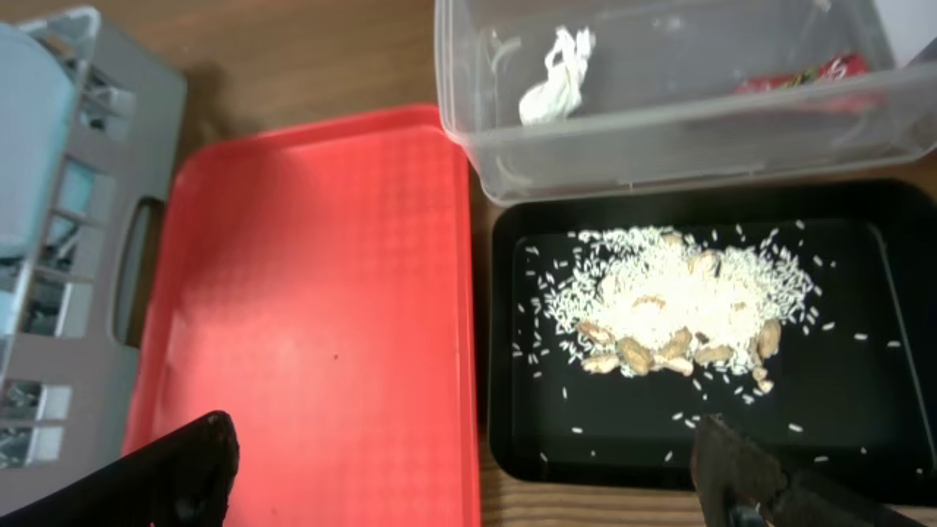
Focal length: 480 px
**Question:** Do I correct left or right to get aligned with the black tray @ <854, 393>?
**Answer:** right

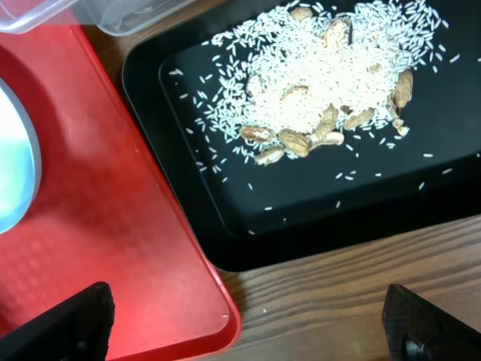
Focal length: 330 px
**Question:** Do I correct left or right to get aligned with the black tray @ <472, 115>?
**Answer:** right

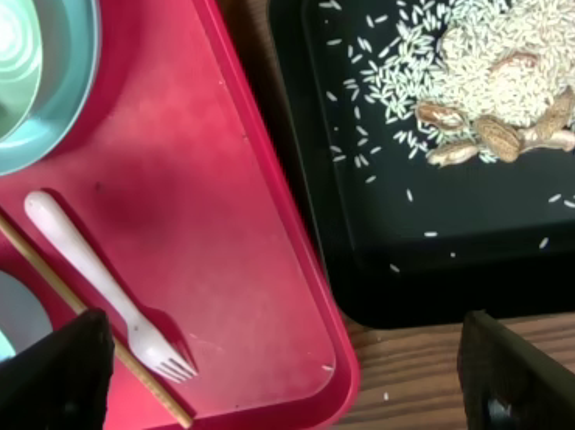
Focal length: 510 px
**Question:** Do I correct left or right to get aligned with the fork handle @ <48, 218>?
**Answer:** left

